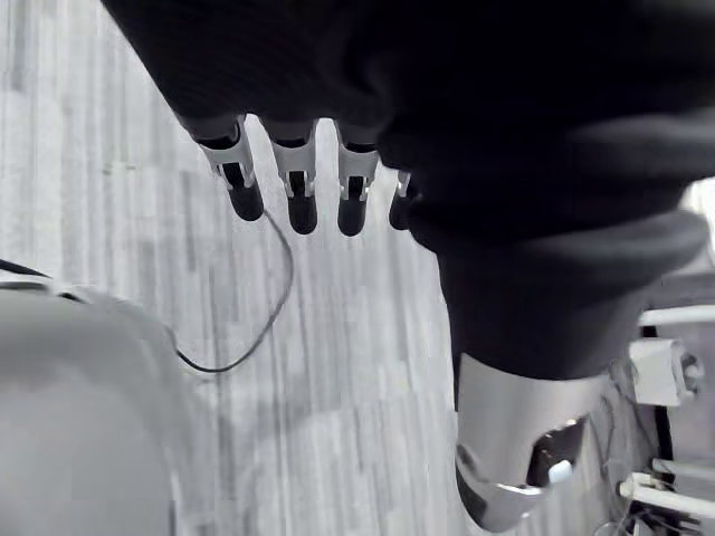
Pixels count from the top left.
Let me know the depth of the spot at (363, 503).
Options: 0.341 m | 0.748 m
0.748 m
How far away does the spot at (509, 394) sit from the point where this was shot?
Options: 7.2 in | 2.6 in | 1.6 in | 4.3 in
2.6 in
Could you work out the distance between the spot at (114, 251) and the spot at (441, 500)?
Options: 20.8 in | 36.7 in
36.7 in
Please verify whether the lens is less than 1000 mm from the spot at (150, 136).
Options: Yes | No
Yes
